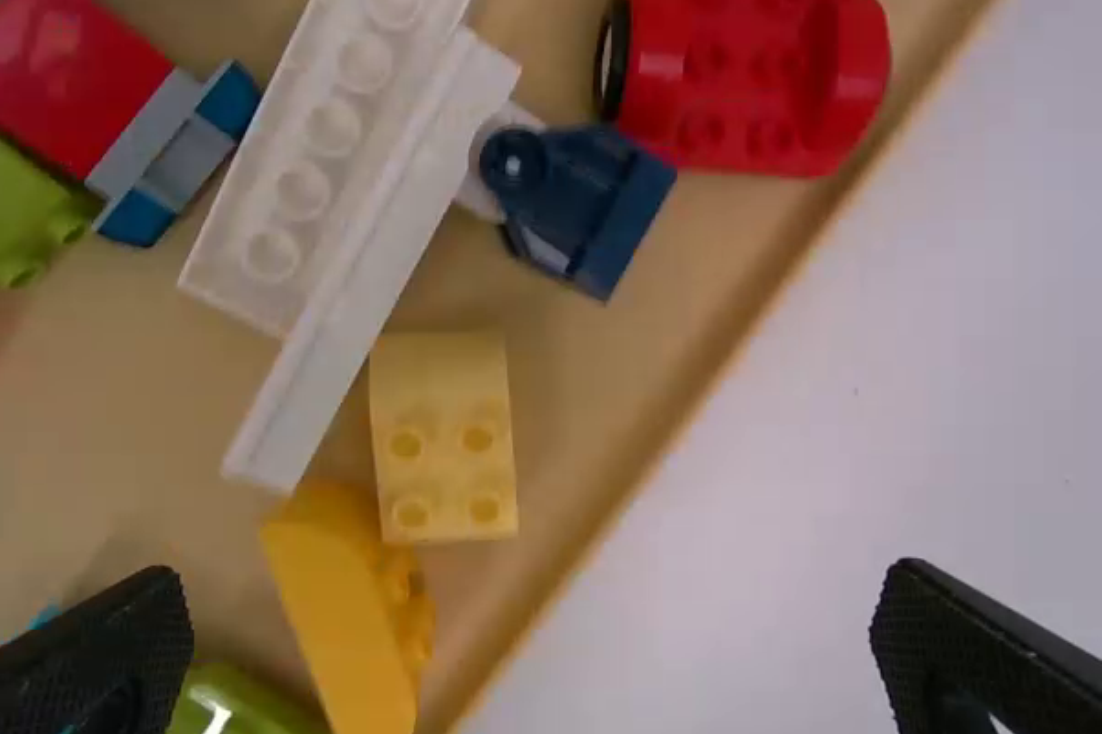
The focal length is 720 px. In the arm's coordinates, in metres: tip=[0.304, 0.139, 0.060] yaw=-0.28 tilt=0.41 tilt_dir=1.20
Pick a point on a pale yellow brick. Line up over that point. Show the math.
Pale yellow brick: pixel (445, 440)
Spot straight below the gripper: (522, 479)
Error right in the picture ≈ -0.017 m
Error up in the picture ≈ 0.009 m
Picture right, in the arm's axes = (cos(yaw), sin(yaw)) = (cos(-0.28), sin(-0.28)) = (0.961, -0.276)
Picture up, in the arm's axes = (-sin(yaw), cos(yaw)) = (0.276, 0.961)
Move = error right * picture right + error up * picture up = -0.017 * (0.961, -0.276) + 0.009 * (0.276, 0.961) = (-0.014, 0.013) m
Goal = tip + move = (0.304, 0.139) + (-0.014, 0.013) = (0.290, 0.152) m
Length of the move = sqrt((-0.014)^2 + 0.013^2) = 0.019 m
Lined up already (within 0.02 m)? 0.019 < 0.02, so yes
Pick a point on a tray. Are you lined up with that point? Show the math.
Tray: pixel (636, 420)
Spot straight below the gripper: (522, 479)
Error right in the picture ≈ 0.030 m
Error up in the picture ≈ 0.010 m
Picture right, in the arm's axes = (cos(yaw), sin(yaw)) = (cos(-0.28), sin(-0.28)) = (0.961, -0.276)
Picture up, in the arm's axes = (-sin(yaw), cos(yaw)) = (0.276, 0.961)
Move = error right * picture right + error up * picture up = 0.030 * (0.961, -0.276) + 0.010 * (0.276, 0.961) = (0.032, 0.001) m
Goal = tip + move = (0.304, 0.139) + (0.032, 0.001) = (0.336, 0.140) m
Length of the move = sqrt(0.032^2 + 0.001^2) = 0.032 m
Lined up (within 0.02 m)? 0.032 >= 0.02, so no
